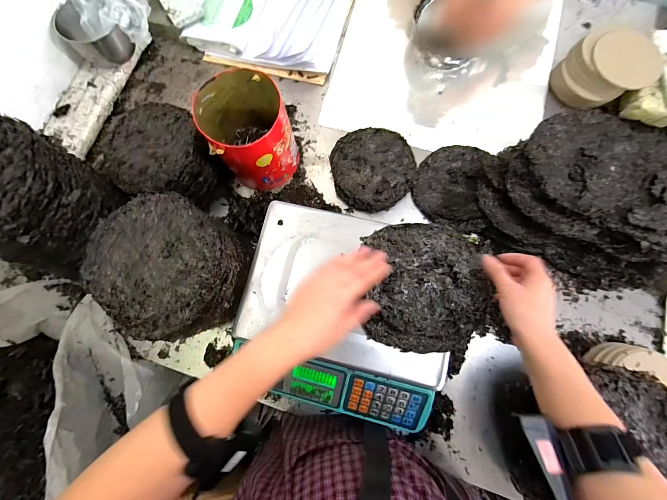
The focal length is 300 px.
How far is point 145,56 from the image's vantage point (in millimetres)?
796

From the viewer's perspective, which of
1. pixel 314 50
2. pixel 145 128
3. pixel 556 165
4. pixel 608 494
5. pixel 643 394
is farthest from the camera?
pixel 314 50

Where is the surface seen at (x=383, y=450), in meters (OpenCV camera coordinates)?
(0.066, 0.266, 0.392)

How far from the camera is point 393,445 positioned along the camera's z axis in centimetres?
41.3

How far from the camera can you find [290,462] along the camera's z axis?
1.249 feet

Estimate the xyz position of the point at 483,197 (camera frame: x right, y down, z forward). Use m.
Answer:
(0.308, -0.109, 0.608)

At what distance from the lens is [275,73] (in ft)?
2.511

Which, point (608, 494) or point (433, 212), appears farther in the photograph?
point (433, 212)

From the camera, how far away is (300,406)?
59.4 cm

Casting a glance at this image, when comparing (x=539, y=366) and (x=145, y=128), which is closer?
(x=539, y=366)

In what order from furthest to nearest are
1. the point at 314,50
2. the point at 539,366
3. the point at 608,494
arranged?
the point at 314,50, the point at 539,366, the point at 608,494

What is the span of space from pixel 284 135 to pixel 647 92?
775 mm

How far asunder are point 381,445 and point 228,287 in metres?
0.313

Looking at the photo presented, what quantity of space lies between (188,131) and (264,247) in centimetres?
30.1

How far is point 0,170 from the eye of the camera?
42.6cm

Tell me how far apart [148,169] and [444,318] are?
60.3 centimetres

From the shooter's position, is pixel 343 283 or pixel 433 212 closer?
pixel 343 283

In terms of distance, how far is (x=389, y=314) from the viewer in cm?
42.5

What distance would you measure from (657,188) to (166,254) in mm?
822

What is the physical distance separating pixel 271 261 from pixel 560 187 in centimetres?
52.4

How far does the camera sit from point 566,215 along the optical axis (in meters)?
0.537

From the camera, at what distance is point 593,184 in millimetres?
512

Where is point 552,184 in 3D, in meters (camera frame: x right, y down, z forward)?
(0.391, -0.117, 0.528)
